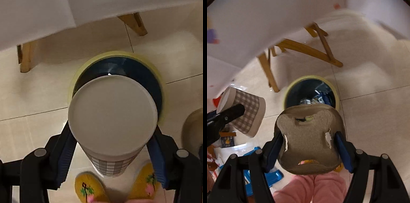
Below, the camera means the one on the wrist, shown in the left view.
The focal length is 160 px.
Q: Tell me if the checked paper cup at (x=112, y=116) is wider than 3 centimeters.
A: Yes
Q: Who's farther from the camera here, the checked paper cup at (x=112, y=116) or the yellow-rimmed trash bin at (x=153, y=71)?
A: The yellow-rimmed trash bin is farther.
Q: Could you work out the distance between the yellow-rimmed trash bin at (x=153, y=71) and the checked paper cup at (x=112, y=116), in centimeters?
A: Roughly 29.7 centimeters in a straight line.
